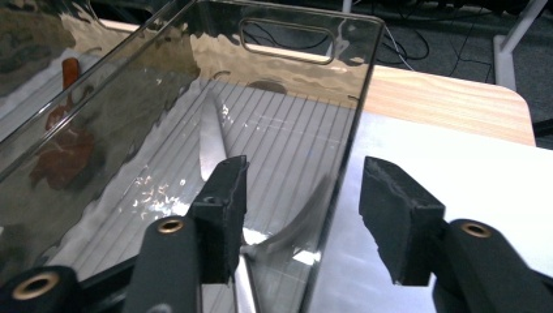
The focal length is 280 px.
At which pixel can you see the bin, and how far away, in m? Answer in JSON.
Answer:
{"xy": [294, 20], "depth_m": 0.221}

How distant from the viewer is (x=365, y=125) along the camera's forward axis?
0.24 m

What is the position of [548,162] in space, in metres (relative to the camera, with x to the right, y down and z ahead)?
(0.199, 0.004, 0.207)

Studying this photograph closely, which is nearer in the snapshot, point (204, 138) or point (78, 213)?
point (78, 213)

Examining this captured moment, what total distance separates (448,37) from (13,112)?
1.68 meters

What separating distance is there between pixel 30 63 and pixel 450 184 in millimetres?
395

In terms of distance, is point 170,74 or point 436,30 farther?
point 436,30

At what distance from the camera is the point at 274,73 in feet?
0.87

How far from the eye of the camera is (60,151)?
0.16 metres

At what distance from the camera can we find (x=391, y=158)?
0.22 m

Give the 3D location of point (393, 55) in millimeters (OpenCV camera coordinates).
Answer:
(559, -483, 1351)

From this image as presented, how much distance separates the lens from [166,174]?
8.65 inches

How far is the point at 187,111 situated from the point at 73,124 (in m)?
0.10

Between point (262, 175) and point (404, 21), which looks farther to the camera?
point (404, 21)

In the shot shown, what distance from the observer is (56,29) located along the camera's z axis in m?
0.30

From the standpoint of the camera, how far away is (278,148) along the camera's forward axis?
0.23m

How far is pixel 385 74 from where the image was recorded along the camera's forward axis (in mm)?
299

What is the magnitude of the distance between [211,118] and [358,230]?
0.15 meters
